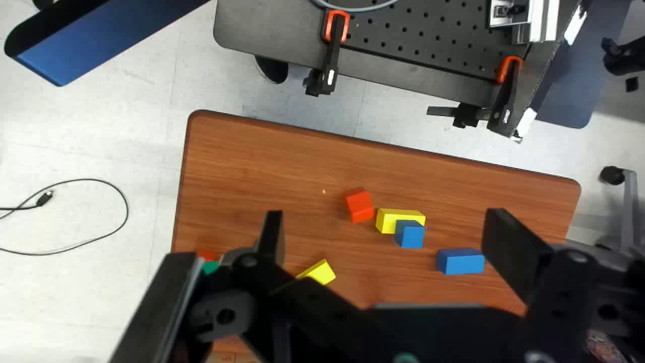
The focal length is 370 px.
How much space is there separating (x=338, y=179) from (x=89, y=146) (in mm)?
996

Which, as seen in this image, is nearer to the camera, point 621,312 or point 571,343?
point 571,343

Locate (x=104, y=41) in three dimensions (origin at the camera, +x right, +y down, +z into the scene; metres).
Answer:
(-0.149, -0.097, 0.253)

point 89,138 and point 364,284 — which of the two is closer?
point 364,284

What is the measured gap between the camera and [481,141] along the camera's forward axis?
1364mm

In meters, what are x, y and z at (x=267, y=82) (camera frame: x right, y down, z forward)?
(-0.180, -0.324, 1.199)

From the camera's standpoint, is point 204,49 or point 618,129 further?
point 618,129

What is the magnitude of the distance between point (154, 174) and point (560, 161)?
4.903 feet

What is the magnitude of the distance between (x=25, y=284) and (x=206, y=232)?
113.1 cm

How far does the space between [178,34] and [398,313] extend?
1.230 metres

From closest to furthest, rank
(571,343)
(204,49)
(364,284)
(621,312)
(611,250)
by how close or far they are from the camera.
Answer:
1. (571,343)
2. (621,312)
3. (364,284)
4. (204,49)
5. (611,250)

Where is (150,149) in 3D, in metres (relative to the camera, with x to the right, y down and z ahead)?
(-0.556, -0.106, 1.193)

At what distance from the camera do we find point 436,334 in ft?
0.289

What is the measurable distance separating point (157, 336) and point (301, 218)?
442 mm

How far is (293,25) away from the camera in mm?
502

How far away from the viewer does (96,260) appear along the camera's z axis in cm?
125.1

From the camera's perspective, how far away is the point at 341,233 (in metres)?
0.540

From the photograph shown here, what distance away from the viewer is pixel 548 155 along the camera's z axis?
1.427m

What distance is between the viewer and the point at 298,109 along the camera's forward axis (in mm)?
1234

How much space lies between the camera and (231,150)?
1.614 ft

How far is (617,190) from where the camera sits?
59.73 inches

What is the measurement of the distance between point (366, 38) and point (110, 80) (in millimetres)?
941

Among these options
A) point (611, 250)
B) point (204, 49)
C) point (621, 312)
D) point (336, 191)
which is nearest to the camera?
point (621, 312)
